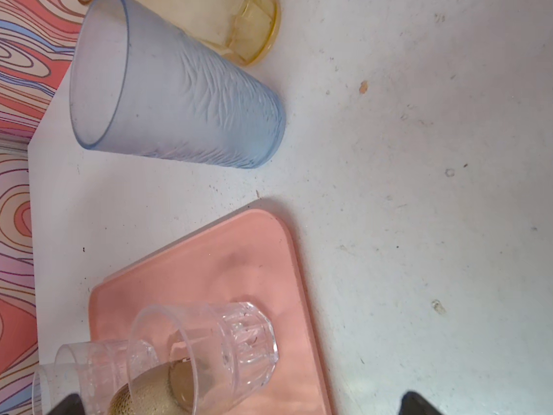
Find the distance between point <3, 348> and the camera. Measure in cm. Maybe 64.1 centimeters.
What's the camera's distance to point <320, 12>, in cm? About 25.7 centimeters.
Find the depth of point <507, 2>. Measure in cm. I'd estimate 18.8 centimeters.
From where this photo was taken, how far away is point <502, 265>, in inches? The depth is 7.0 inches.
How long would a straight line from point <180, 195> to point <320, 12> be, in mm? About 209 millimeters.
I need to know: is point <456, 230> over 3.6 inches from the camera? Yes
